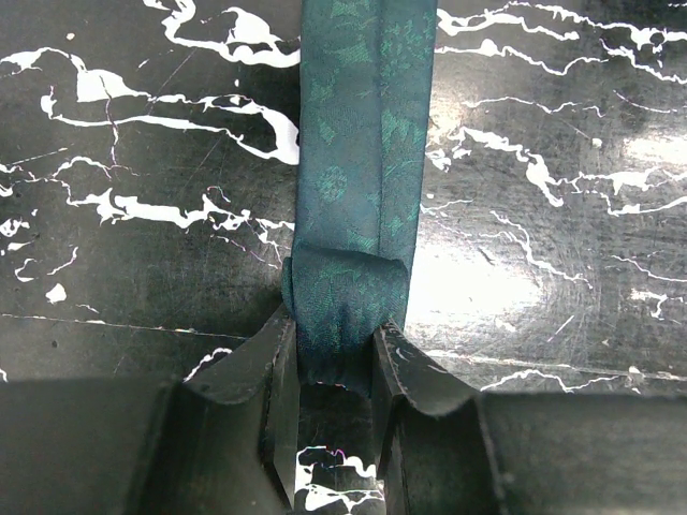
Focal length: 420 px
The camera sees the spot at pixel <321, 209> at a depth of 15.2 centimetres.
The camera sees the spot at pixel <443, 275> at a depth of 16.1 centimetres.
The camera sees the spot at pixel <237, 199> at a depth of 15.8 centimetres.
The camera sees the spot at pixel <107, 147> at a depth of 15.6 centimetres.
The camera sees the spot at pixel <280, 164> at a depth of 16.1 centimetres.
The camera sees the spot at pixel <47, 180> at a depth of 15.3 centimetres.
